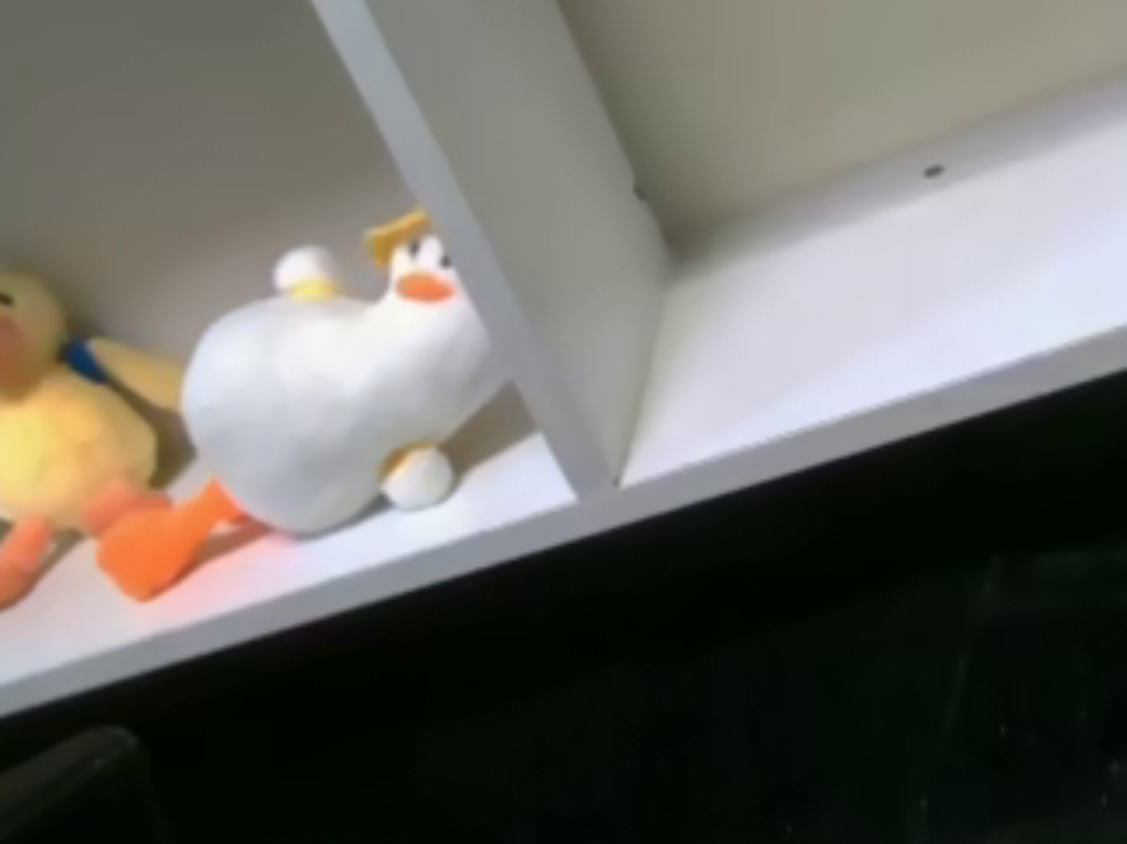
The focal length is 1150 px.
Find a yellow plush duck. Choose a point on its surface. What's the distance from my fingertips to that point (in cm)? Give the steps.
Where the fingertips would meet: at (708, 762), depth: about 9.9 cm
Yellow plush duck: at (54, 432), depth: about 44.6 cm
Ahead = object depth - fingertip depth = 44.6 - 9.9 = 34.7 cm
Right of the fingertips: about -25.4 cm
Down from the fingertips: about -2.2 cm
Straight-line distance = sqrt(ahead^2 + right^2 + down^2) = sqrt(34.7^2 + (-25.4)^2 + (-2.2)^2) = 43.1 cm
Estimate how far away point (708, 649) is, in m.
0.389
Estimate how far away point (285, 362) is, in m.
0.349
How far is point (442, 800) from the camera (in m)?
0.383
